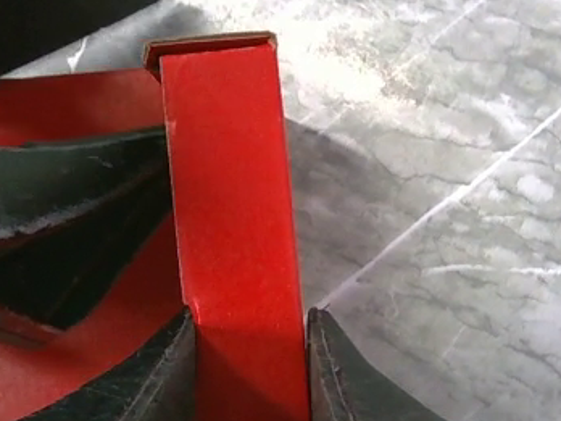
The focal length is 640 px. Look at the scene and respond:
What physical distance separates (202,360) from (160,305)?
0.263 feet

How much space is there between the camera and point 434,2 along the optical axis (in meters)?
0.190

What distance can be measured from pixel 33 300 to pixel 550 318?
0.141 metres

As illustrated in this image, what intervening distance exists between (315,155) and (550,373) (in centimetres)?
9.5

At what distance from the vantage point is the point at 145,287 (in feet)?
0.665

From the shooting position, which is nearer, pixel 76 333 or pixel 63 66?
pixel 76 333

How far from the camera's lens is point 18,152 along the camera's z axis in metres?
0.122

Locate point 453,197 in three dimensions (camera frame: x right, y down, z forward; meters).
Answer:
(0.051, -0.004, 0.188)

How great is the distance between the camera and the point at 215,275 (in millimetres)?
125

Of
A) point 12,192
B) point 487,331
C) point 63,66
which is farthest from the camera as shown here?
point 63,66

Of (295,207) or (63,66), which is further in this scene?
(63,66)

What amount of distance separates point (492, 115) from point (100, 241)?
0.380ft

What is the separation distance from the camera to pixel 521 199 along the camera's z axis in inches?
7.22

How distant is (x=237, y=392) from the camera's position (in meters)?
0.125

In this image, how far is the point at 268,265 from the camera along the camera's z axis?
125 mm

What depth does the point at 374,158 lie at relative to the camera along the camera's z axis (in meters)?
0.195

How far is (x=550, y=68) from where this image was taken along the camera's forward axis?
18.2cm

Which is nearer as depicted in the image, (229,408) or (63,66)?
(229,408)

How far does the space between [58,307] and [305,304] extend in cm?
7.6

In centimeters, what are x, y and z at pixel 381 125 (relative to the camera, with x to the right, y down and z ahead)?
(3.0, -2.6, 19.4)

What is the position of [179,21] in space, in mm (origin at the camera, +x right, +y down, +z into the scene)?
(-33, -62, 211)

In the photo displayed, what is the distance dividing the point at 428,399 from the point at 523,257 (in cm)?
5.1

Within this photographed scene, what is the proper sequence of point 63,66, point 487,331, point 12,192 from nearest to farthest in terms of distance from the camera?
point 12,192 → point 487,331 → point 63,66
